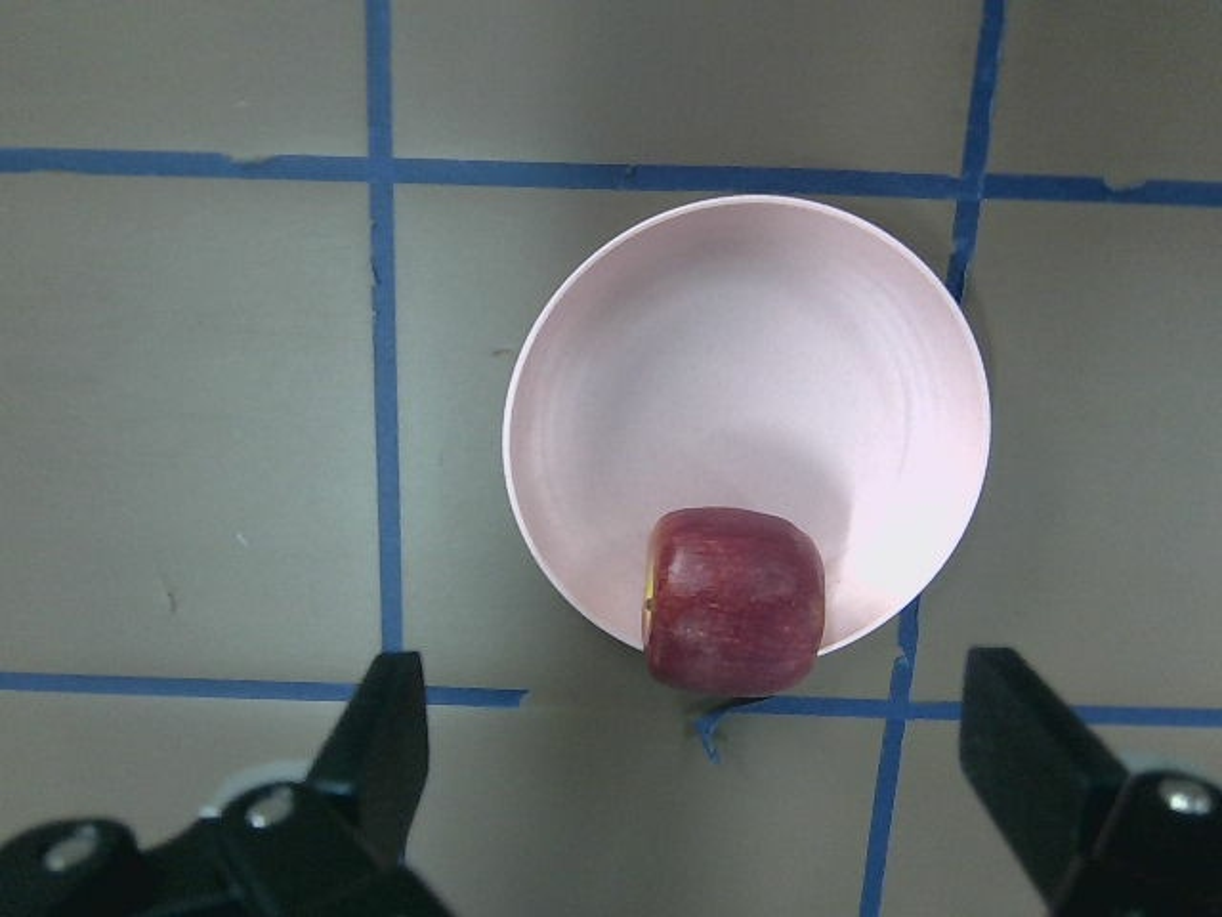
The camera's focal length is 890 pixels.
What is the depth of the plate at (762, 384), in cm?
36.0
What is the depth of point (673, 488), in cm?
39.3
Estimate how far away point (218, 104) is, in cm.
35.5
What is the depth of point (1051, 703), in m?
0.122
